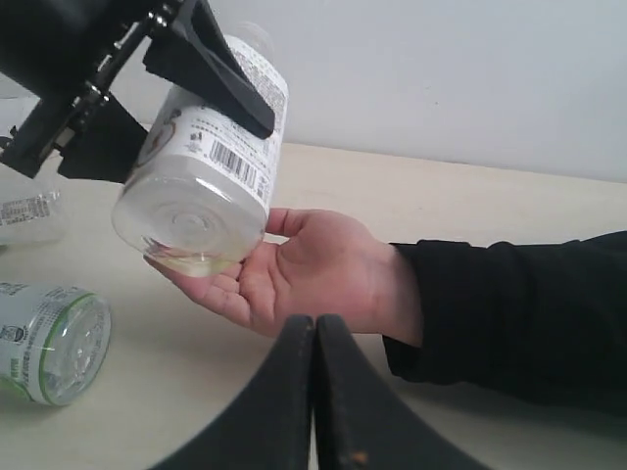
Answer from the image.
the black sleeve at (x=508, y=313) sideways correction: Right by 10.6 cm
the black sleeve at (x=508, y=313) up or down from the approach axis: Down
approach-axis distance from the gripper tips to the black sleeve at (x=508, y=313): 12.6 cm
